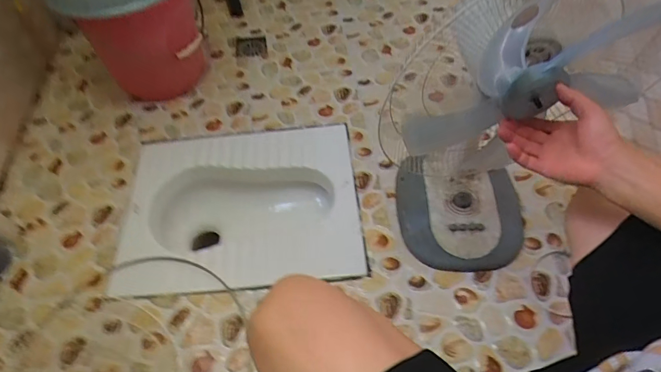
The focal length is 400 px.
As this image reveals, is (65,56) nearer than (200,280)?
No

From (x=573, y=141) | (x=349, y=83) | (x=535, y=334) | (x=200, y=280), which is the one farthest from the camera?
(x=349, y=83)

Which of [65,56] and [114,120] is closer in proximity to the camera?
[114,120]

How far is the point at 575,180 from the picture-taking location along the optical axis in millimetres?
487

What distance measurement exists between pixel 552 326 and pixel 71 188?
1097 millimetres

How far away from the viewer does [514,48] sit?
46.5cm

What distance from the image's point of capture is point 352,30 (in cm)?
136.4

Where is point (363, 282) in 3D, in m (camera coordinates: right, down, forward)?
(0.066, 0.193, 0.811)

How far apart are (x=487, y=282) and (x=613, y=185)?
38.2 cm

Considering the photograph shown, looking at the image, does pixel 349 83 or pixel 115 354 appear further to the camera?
pixel 349 83

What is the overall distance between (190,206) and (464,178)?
0.686m

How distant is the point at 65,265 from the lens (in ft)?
2.830

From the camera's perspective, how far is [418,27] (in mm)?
1289

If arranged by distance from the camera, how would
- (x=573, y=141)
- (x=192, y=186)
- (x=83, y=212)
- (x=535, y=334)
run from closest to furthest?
(x=573, y=141), (x=535, y=334), (x=83, y=212), (x=192, y=186)

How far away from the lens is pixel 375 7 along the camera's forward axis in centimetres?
134.1

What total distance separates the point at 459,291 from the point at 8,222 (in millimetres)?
975

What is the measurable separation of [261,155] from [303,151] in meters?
0.118

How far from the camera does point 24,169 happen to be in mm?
1044

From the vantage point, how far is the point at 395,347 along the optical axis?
0.441 meters

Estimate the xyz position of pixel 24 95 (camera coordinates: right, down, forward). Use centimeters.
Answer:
(-83.9, -24.9, 110.9)

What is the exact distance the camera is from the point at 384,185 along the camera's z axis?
0.929 meters

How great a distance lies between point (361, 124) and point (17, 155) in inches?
35.96

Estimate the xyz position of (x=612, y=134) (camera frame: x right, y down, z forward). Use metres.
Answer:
(0.322, -0.059, 0.462)
